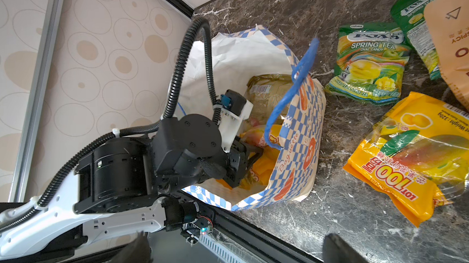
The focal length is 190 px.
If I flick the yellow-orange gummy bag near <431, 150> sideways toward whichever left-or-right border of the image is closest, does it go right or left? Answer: right
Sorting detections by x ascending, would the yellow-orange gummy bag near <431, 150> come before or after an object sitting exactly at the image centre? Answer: after
